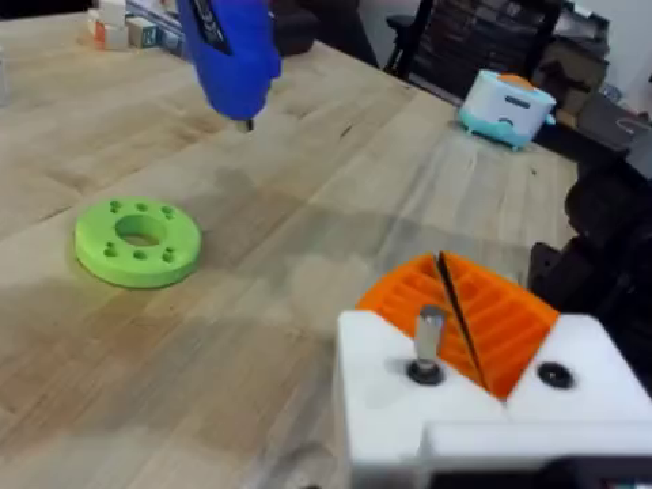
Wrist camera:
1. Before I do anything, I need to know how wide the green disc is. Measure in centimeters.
Maybe 8.5 centimetres.
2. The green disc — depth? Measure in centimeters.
Roughly 38.4 centimetres.
